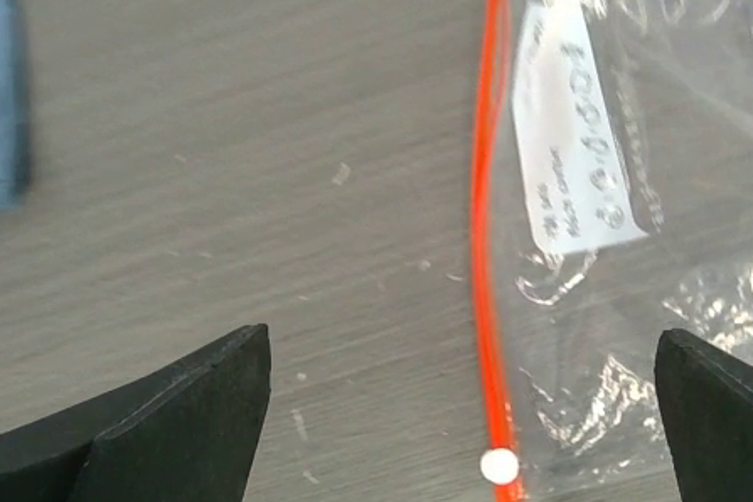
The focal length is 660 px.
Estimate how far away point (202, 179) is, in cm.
38.3
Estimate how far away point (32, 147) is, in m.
0.408
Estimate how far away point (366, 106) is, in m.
0.376
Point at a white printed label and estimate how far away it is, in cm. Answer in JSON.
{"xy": [570, 159], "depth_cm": 33.9}
